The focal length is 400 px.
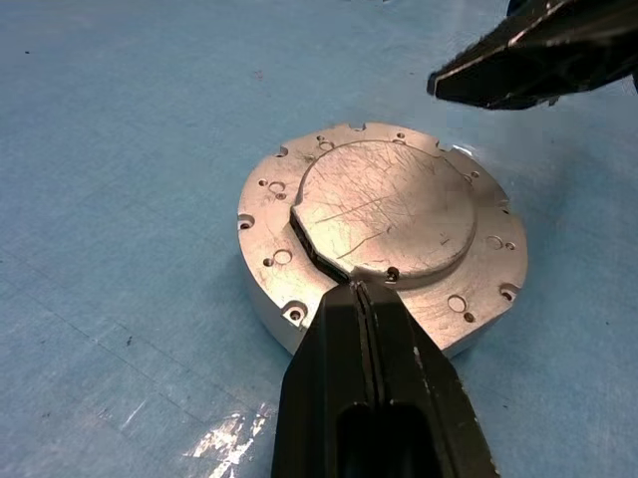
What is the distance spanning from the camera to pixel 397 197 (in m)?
0.124

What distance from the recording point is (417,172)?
13.2 centimetres

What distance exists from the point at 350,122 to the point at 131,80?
0.133 metres

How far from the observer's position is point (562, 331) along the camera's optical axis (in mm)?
155

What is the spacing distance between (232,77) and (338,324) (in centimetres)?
21.6

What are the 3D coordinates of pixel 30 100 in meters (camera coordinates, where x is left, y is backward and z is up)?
(0.158, -0.206, 0.080)

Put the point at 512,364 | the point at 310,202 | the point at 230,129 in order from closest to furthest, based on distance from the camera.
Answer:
1. the point at 310,202
2. the point at 512,364
3. the point at 230,129

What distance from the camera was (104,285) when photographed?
143 millimetres

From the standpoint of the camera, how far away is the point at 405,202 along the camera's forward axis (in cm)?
12.2

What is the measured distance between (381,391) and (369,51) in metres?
0.281

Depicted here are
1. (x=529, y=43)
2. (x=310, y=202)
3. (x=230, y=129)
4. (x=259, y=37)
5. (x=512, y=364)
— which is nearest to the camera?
(x=529, y=43)

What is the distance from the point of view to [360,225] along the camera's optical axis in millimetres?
116

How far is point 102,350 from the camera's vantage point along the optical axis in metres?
0.129

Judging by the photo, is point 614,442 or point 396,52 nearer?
point 614,442

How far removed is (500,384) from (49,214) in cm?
18.9

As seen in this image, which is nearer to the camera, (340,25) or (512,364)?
(512,364)

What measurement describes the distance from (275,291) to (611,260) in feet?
0.543

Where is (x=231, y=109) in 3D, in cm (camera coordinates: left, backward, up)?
(5.2, -22.1, 7.9)

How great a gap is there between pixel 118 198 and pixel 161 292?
5.6cm

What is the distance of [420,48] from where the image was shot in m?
0.299

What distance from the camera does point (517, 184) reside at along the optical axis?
20.7 cm

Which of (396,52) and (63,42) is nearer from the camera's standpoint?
(63,42)

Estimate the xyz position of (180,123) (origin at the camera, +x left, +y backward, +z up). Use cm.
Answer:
(7.6, -20.8, 6.7)
